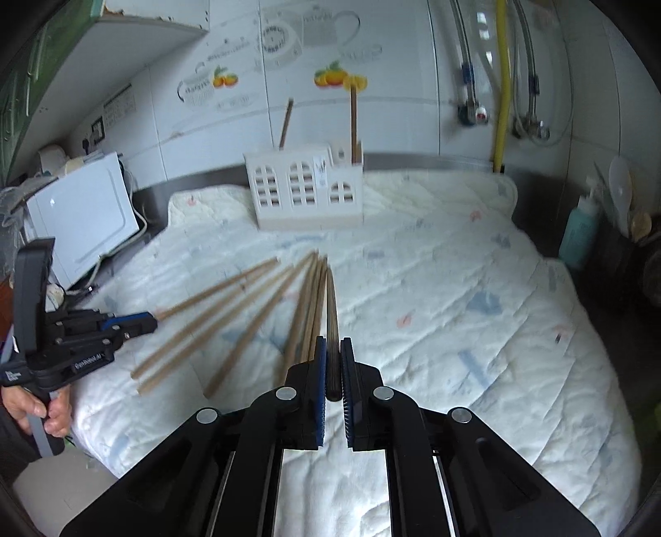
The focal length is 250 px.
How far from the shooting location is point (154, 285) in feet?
1.072

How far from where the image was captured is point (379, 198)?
456 millimetres

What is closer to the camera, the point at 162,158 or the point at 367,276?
the point at 367,276

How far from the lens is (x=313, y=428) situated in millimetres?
66

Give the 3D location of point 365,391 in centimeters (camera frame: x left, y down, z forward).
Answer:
(-1.2, 3.8, 8.0)

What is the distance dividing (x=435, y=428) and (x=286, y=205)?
0.398 metres

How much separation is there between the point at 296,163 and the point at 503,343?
0.364 metres

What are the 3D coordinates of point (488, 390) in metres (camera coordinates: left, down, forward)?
(-0.126, 0.087, 0.159)

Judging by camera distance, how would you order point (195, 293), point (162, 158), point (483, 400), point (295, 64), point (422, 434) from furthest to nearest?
point (162, 158)
point (295, 64)
point (195, 293)
point (483, 400)
point (422, 434)

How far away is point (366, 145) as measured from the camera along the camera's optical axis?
0.434 metres

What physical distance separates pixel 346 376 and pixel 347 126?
46.5 centimetres

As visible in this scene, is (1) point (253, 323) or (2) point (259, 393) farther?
(1) point (253, 323)

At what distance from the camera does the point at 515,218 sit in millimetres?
413

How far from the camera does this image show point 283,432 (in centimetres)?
6.5

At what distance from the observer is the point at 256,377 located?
0.649ft

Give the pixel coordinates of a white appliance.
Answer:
(82, 215)

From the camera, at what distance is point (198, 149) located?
0.484 metres

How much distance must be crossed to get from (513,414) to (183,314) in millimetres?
348
